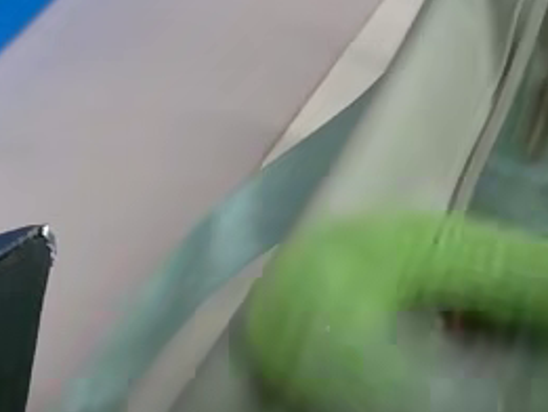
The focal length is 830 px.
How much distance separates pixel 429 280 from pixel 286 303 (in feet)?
0.08

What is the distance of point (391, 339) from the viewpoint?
0.13 metres

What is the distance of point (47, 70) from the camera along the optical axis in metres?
0.46

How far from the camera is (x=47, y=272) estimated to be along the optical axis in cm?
10.5

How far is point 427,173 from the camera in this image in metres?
0.19

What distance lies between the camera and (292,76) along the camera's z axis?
45.9cm

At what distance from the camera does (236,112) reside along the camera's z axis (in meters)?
0.44

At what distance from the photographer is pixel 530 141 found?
0.24 m

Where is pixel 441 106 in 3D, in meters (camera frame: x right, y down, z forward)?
(0.041, -0.024, 0.204)

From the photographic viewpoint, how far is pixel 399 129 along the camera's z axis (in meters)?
0.19

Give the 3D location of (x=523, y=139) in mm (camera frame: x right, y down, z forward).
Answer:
(70, -19, 235)

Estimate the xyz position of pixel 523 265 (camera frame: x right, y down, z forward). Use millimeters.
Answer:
(39, 9, 131)

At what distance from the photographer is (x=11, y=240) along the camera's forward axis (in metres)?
0.09
